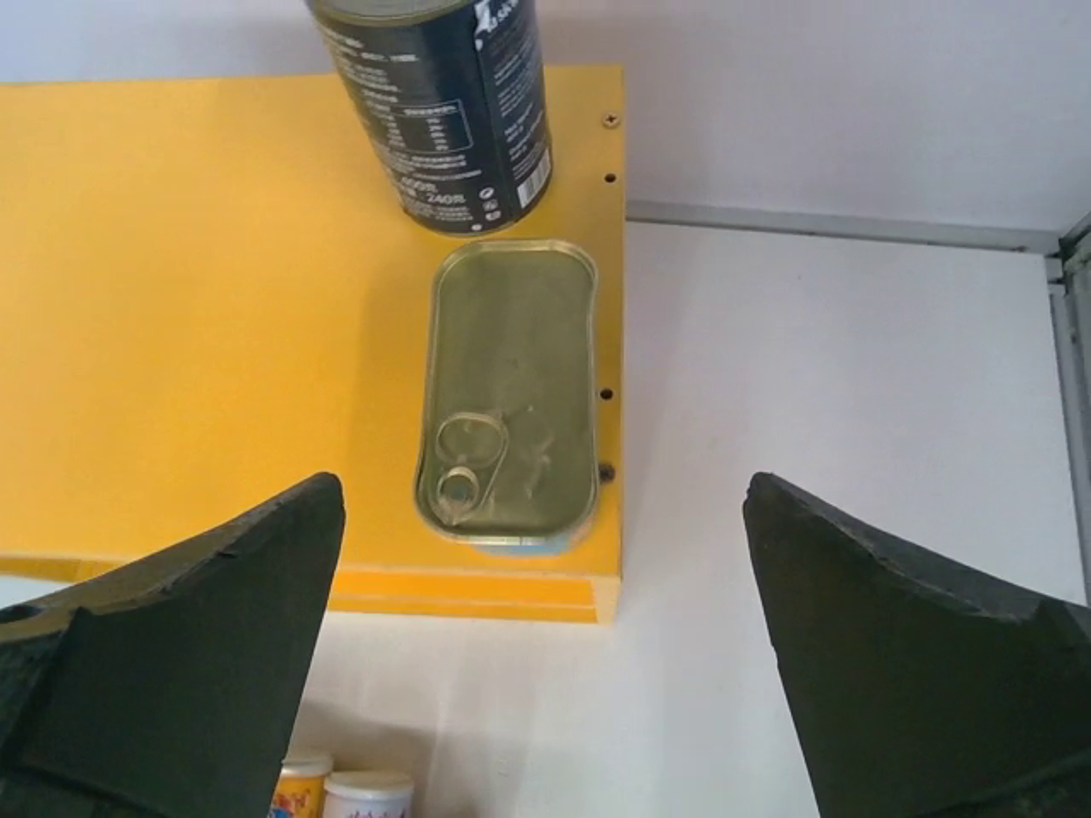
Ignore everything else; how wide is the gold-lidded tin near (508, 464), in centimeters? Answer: 5.3 centimetres.
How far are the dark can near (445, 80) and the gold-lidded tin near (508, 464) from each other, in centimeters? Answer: 12.3 centimetres.
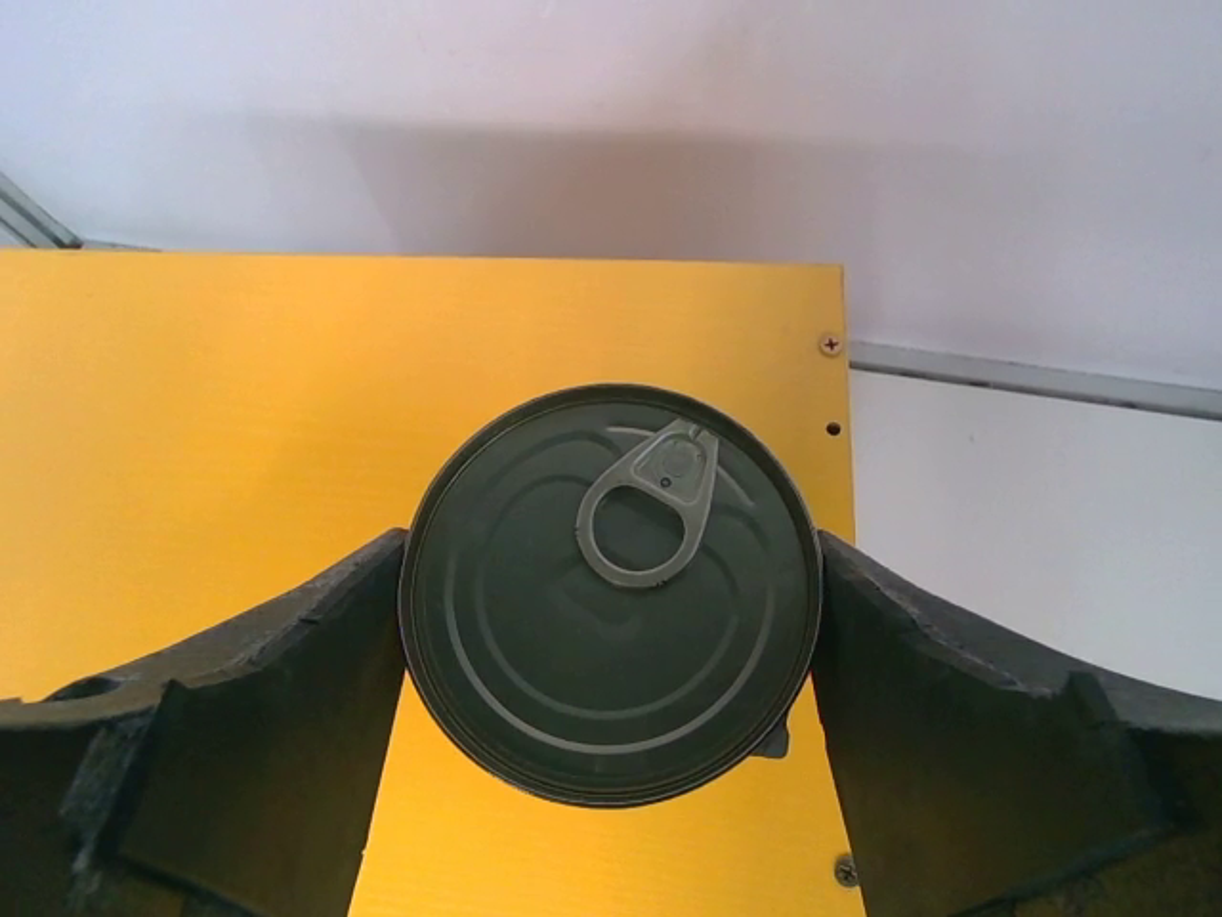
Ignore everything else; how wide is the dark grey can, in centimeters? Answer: 7.2 centimetres.
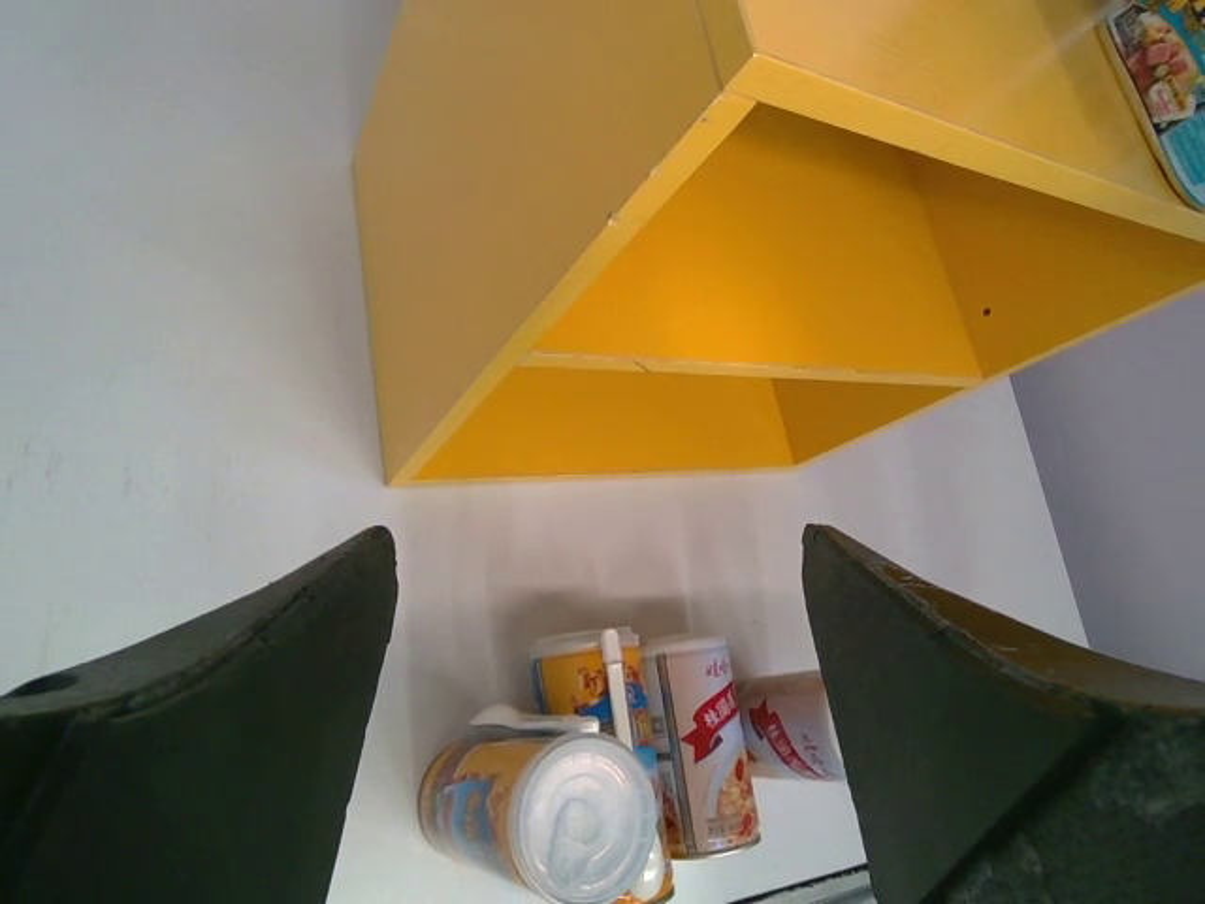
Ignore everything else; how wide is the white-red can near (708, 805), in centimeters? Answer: 5.3 centimetres.
